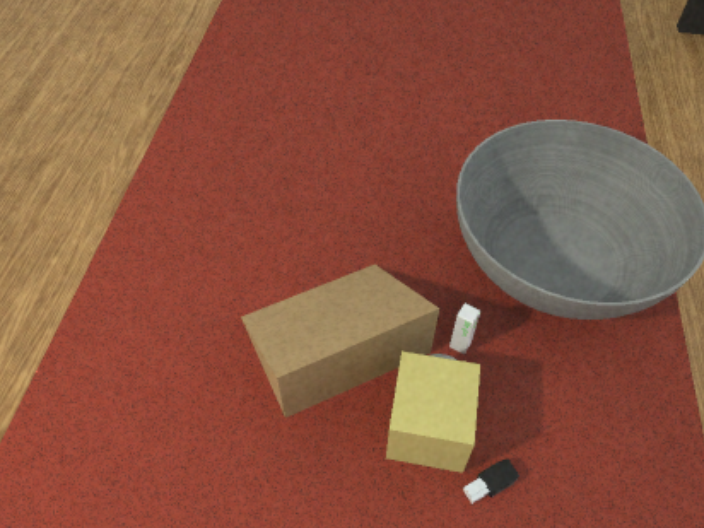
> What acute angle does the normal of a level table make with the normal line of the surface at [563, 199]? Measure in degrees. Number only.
46
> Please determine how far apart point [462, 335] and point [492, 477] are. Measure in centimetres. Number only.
11.5
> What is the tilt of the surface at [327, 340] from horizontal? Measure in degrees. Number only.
34
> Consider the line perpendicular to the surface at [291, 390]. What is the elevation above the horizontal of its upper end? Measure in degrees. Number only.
0
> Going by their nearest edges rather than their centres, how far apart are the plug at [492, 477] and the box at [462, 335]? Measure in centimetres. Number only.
9.7
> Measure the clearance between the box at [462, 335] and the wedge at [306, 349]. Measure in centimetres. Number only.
1.8
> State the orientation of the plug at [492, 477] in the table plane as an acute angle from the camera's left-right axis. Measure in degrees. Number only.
28
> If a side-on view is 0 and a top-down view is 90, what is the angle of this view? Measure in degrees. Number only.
54
